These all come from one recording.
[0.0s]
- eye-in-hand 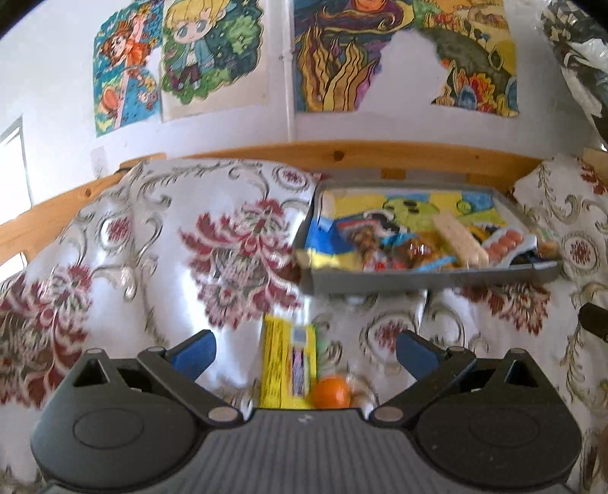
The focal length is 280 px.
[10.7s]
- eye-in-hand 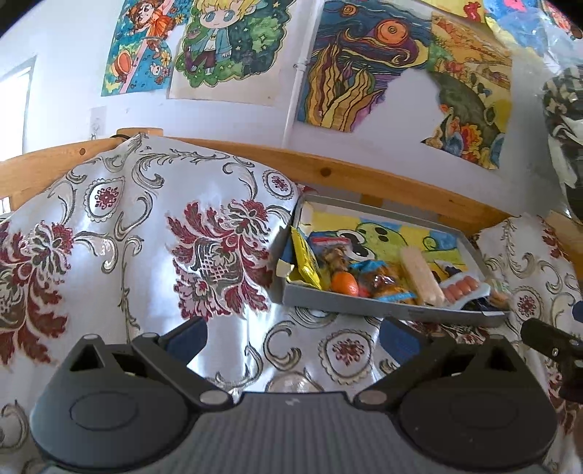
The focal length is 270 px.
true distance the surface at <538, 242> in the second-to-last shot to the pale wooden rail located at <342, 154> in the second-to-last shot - 14.5 inches
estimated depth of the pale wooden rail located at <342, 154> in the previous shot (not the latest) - 19.5 inches
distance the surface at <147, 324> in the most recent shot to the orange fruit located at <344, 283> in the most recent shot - 8.6 inches
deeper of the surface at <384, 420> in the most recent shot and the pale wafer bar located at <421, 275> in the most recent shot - The pale wafer bar located at <421, 275> in the most recent shot
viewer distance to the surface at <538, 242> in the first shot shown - 10.8 inches
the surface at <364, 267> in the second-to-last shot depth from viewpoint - 13.0 inches
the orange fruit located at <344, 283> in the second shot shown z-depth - 12.3 inches
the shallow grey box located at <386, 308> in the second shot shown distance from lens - 12.2 inches
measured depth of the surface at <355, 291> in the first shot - 12.5 inches
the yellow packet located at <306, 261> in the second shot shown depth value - 12.5 inches
